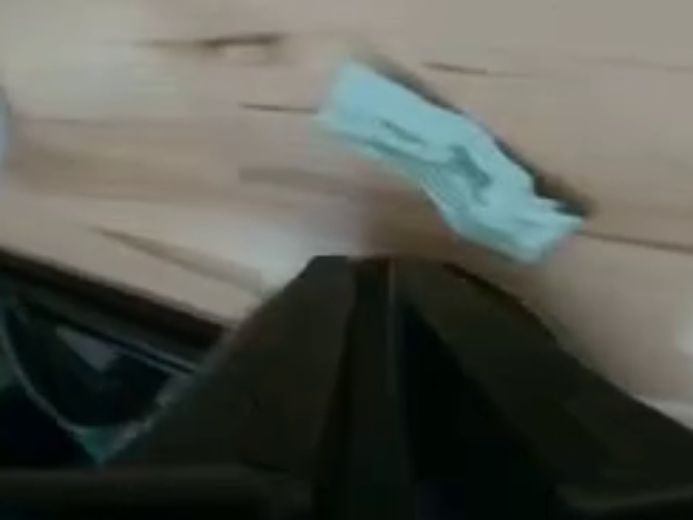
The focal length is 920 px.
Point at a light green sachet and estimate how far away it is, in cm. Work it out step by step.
Location: (441, 160)
Endpoints: (336, 74), (554, 247)
Size in pixels = √((554 − 336)² + (247 − 74)²) = 278 px
Real size ≈ 5.8 cm
Distance = focal length × real size ÷ size in pixels = 920 × 5.8 ÷ 278 = 19.2 cm
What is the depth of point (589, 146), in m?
0.169
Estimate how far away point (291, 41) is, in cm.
20.0
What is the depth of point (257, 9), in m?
0.198
